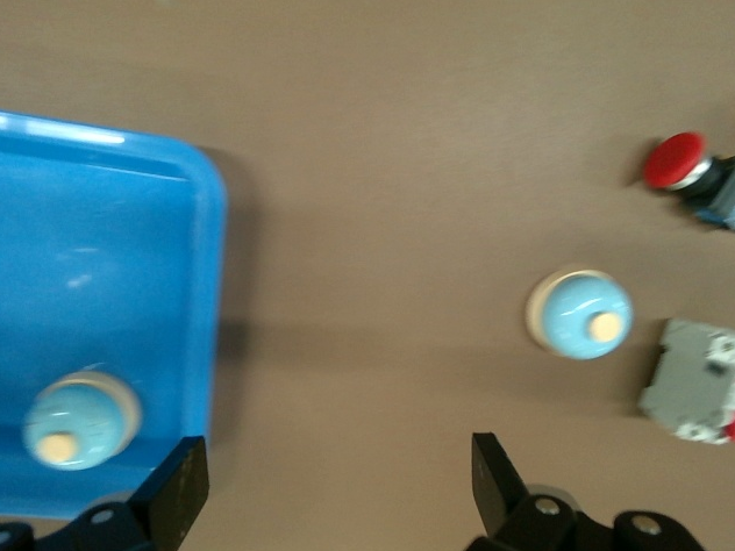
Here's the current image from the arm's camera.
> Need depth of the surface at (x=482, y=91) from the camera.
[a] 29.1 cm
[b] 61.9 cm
a
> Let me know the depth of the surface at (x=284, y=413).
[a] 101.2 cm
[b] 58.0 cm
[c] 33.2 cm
c
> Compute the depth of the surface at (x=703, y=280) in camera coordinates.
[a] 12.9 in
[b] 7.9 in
a
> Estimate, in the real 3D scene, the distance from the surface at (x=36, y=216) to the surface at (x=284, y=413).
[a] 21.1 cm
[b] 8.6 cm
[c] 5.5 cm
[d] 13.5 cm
a
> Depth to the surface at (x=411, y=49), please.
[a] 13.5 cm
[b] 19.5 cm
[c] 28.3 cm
c
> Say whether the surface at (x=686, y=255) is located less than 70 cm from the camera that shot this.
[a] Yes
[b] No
a
